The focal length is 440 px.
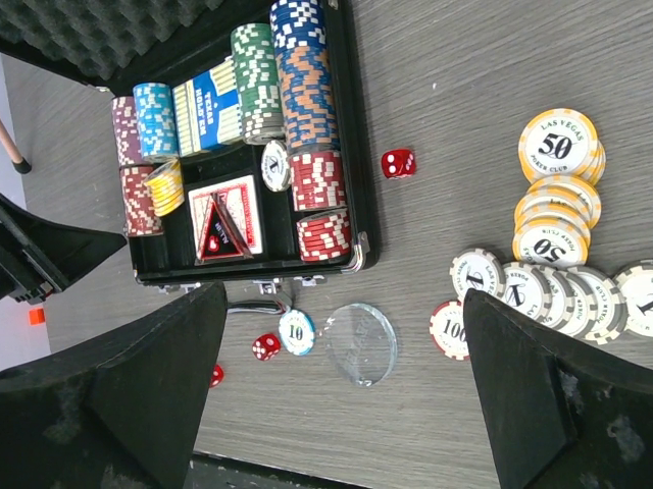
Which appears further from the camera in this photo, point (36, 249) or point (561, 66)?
point (36, 249)

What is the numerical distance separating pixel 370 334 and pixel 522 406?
9.46 inches

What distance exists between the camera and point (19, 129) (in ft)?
2.41

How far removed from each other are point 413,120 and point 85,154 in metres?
0.49

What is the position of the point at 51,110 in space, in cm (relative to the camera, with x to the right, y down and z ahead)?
(-39.6, -19.4, 65.5)

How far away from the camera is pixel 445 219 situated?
0.29m

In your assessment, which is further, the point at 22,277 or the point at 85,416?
the point at 22,277

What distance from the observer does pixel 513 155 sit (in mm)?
262

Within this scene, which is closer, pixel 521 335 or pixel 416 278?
pixel 521 335

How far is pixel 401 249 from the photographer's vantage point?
0.32m

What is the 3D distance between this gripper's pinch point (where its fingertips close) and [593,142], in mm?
167

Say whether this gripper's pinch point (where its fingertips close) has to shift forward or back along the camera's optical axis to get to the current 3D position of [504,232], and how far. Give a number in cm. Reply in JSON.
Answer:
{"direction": "forward", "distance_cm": 12.0}

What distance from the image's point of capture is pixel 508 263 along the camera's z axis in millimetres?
259

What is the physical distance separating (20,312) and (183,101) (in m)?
0.58

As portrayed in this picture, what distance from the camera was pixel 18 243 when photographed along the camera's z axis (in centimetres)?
40.7

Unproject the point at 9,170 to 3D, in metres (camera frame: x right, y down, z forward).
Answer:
(-0.537, -0.126, 0.773)

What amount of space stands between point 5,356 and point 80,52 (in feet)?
1.86

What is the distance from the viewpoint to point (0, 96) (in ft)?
2.49

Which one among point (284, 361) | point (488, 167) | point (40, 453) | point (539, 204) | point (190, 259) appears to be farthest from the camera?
point (190, 259)

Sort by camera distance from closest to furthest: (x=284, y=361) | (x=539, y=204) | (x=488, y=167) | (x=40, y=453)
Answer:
(x=40, y=453), (x=539, y=204), (x=488, y=167), (x=284, y=361)

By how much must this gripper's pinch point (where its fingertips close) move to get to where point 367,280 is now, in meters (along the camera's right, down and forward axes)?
(0.027, 0.010, 0.189)

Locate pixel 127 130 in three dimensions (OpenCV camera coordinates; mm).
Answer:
(-197, -113, 448)

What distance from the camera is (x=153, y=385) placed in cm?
9.9

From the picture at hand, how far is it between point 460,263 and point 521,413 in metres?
0.19

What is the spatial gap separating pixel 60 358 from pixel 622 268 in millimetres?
256

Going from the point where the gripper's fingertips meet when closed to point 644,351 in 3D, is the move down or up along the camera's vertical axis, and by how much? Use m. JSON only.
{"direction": "down", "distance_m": 0.041}

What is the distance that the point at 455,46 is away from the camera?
278 millimetres
